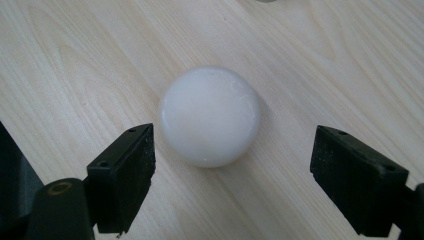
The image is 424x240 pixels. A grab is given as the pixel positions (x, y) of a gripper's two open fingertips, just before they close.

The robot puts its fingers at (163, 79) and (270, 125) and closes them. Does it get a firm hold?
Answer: Yes

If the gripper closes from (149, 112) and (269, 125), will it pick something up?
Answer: Yes

